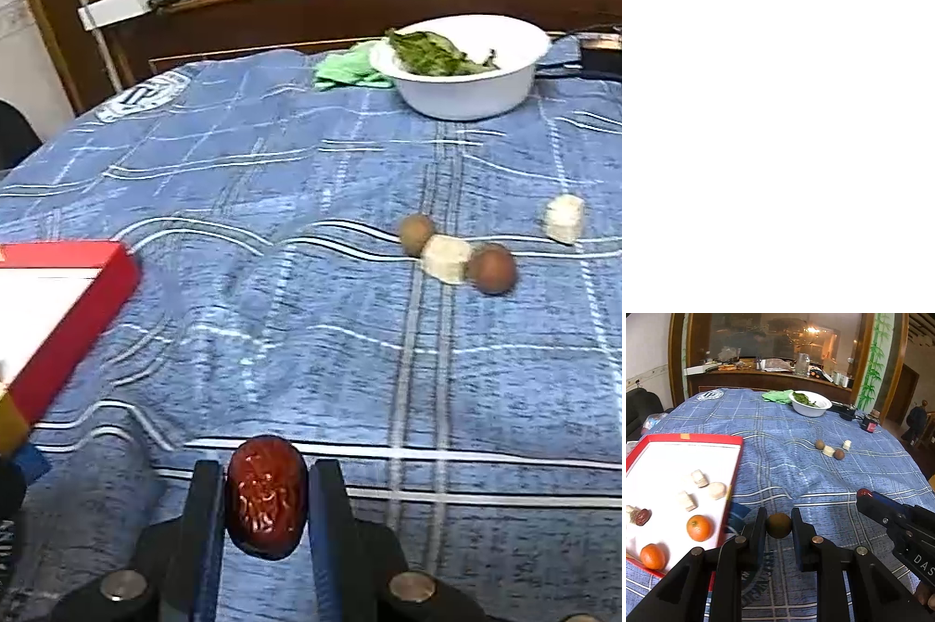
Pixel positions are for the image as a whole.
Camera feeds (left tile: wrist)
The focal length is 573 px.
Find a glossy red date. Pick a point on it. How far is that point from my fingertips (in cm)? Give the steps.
Where the fingertips would meet: at (265, 493), depth ≈ 12.9 cm
Glossy red date: at (264, 495), depth ≈ 11.4 cm
Ahead = object depth − fingertip depth = 11.4 − 12.9 = -1.5 cm
Right of the fingertips ≈ 0.0 cm
Down from the fingertips ≈ -0.4 cm
Straight-line distance = √(ahead² + right² + down²) = √((-1.5)² + 0.0² + (-0.4)²) = 1.6 cm
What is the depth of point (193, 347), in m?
0.248
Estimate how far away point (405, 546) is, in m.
0.165
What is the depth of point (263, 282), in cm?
26.6
